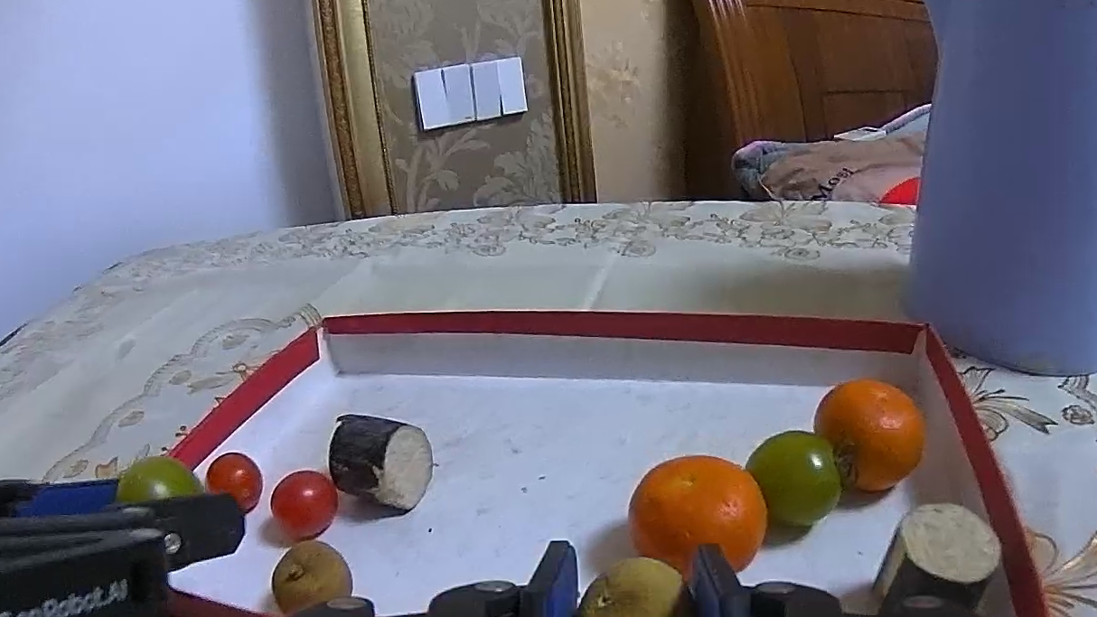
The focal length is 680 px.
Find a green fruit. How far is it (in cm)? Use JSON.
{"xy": [795, 477], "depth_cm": 22.1}
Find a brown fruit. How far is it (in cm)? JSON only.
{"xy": [310, 574], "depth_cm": 19.8}
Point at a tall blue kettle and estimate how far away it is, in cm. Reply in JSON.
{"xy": [1037, 163], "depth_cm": 28.5}
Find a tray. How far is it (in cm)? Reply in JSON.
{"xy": [616, 325], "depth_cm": 32.4}
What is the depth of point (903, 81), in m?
1.381
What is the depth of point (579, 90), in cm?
103.2
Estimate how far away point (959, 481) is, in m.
0.235
